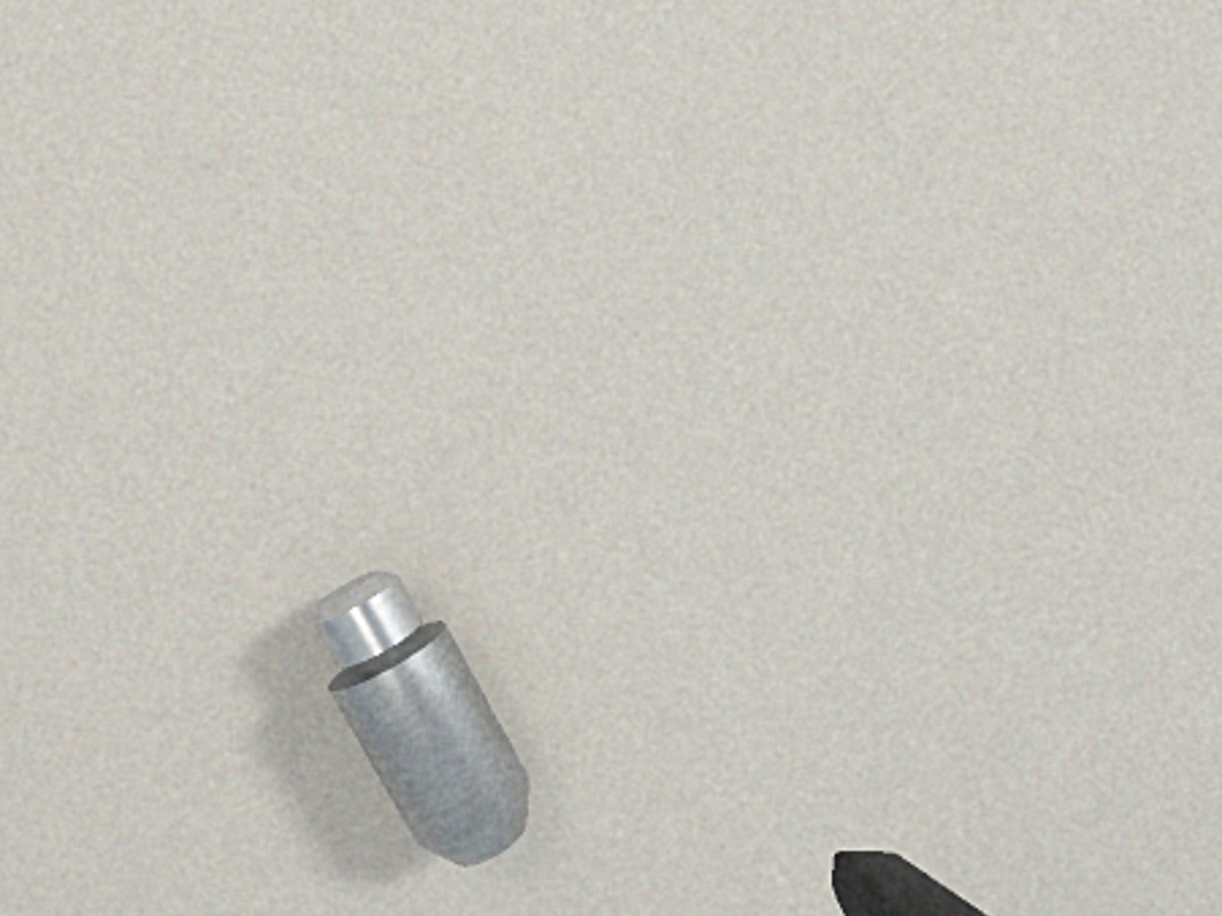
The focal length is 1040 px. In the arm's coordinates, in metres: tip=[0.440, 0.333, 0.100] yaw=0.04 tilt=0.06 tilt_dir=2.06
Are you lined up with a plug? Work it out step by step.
Plug: at (424, 722)
Where the gripper would land: (443, 661)
Gap right in the picture ≈ -0.003 m
Gap up in the picture ≈ -0.009 m
Picture right, in the arm's axes = (cos(yaw), sin(yaw)) = (cos(0.04), sin(0.04)) = (0.999, 0.040)
Picture up, in the arm's axes = (-sin(yaw), cos(yaw)) = (-0.040, 0.999)
Move = gap right × picture right + gap up × picture up = -0.003 × (0.999, 0.040) + (-0.009) × (-0.040, 0.999) = (-0.003, -0.009) m
Goal = tip + move = (0.440, 0.333) + (-0.003, -0.009) = (0.437, 0.324) m
Length of the move = √((-0.003)² + (-0.009)²) = 0.009 m
Lined up (within 0.02 m)? 0.009 < 0.02, so yes
